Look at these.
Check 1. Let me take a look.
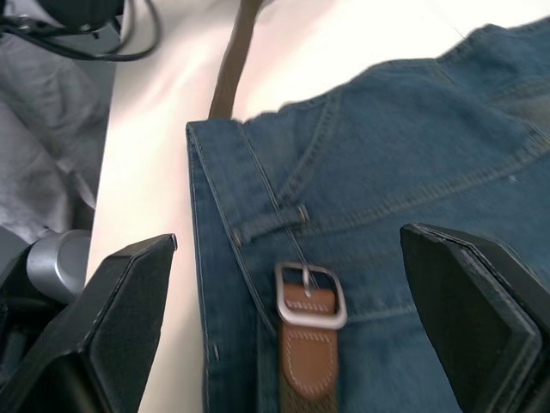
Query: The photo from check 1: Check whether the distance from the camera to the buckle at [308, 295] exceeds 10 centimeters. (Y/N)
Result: Y
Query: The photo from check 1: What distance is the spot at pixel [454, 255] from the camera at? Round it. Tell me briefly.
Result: Estimated at 7 centimeters.
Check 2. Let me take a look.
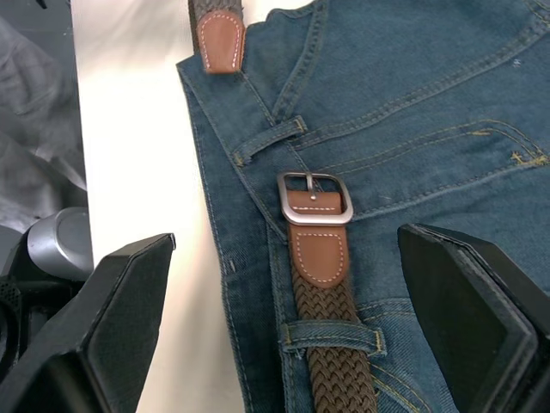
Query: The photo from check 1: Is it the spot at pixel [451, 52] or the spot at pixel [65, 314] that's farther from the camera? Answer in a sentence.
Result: The spot at pixel [451, 52] sits farther back.
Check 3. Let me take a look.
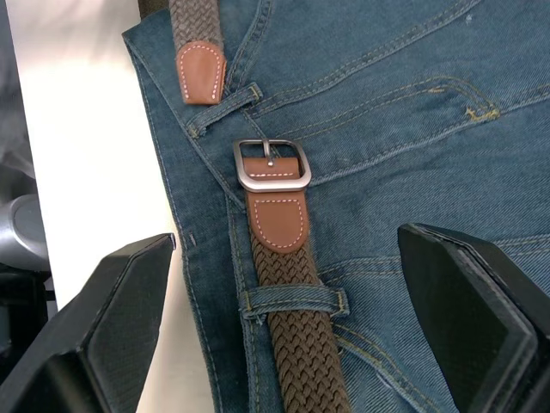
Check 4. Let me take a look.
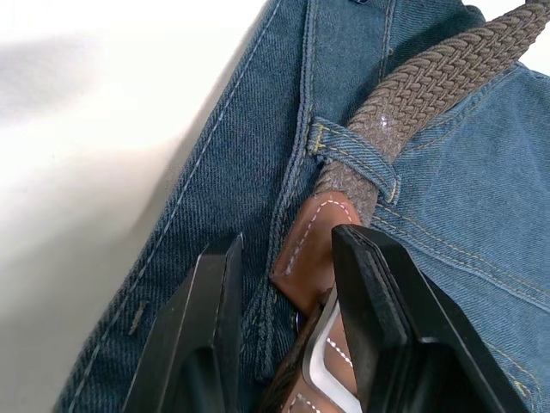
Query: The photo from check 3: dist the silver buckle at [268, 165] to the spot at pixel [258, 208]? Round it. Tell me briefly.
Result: About 3 centimeters.
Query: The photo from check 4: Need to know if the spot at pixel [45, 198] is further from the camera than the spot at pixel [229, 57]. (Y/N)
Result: N
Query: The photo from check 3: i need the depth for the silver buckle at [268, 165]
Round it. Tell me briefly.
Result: 19 centimeters, roughly.
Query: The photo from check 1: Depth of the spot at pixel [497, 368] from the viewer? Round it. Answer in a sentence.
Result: It's about 6 centimeters away.
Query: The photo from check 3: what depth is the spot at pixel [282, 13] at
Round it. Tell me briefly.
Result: Depth: 26 centimeters.
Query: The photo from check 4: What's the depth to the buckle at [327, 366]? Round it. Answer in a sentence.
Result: It's about 9 centimeters away.
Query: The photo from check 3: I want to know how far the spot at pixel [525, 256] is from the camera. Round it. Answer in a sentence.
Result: It's about 18 centimeters away.
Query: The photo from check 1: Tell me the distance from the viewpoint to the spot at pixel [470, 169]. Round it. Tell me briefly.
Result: About 26 centimeters.
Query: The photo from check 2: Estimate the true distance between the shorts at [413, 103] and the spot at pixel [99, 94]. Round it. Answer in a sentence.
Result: The distance is about 28 centimeters.
